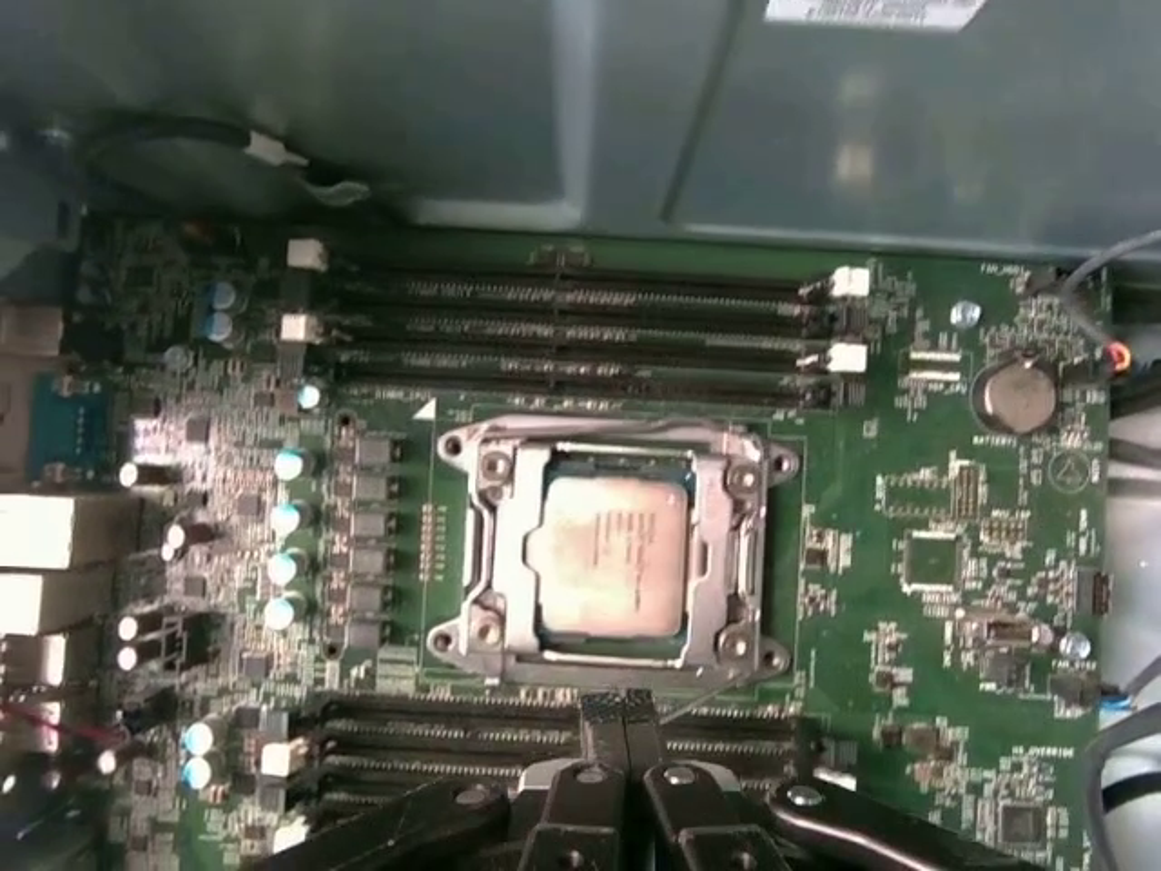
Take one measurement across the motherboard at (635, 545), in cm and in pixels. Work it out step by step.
True size ≈ 27.9 cm
Opposite edges: (138, 544), (1103, 546)
Apparent size = √((1103 - 138)² + (546 - 544)²) = 965 px
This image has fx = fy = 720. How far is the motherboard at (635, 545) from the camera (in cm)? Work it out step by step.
Distance = focal length · true size / apparent size = 720 · 27.9 / 965 = 20.8 cm
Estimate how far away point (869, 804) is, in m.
0.10
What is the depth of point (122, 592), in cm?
20.5
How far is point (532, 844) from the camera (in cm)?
8.7
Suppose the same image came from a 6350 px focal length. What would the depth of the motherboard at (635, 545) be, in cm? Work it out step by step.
Distance = focal length · true size / apparent size = 6350 · 27.9 / 965 = 183.6 cm
